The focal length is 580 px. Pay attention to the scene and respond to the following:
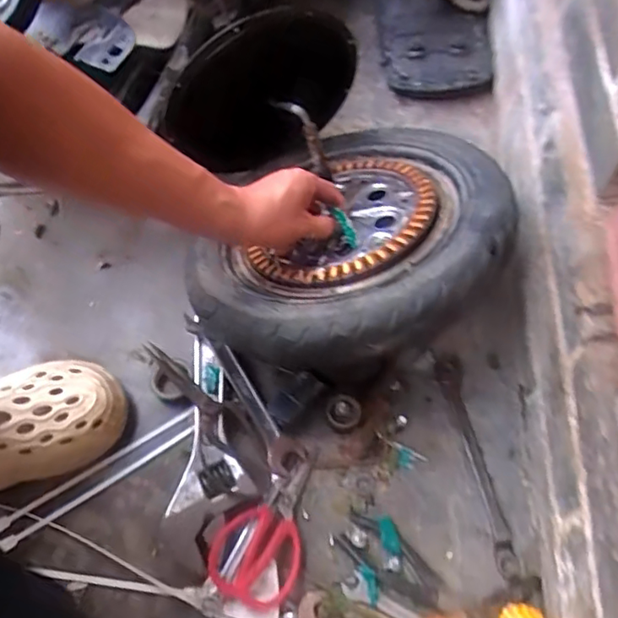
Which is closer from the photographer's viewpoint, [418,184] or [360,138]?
[418,184]

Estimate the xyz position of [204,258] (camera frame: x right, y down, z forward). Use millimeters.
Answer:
(-113, -54, 632)

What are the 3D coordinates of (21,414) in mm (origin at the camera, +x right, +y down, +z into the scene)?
(-290, 106, 590)

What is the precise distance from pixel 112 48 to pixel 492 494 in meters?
0.579

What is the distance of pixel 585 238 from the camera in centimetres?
52.2

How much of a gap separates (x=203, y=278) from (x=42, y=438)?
0.741 ft

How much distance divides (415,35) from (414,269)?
1.761ft

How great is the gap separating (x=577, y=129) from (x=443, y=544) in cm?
42.1

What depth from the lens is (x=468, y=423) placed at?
0.637 meters

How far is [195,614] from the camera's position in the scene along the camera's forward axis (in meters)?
0.559

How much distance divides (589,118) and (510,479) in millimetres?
362

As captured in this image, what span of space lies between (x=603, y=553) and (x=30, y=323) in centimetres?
64.0

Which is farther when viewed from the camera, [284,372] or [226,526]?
[284,372]

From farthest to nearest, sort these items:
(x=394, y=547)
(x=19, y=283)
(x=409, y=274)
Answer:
(x=19, y=283) → (x=394, y=547) → (x=409, y=274)

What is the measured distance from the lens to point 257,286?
1.923ft

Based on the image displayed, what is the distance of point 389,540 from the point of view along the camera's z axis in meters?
0.583

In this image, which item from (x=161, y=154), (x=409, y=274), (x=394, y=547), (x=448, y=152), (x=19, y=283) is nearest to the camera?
(x=161, y=154)

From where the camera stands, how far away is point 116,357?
2.258 feet

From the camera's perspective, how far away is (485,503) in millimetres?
602

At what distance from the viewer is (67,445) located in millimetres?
598

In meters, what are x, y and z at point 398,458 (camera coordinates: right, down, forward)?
(0.096, 0.160, 0.622)

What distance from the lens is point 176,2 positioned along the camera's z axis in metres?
0.748

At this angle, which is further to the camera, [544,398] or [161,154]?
[544,398]
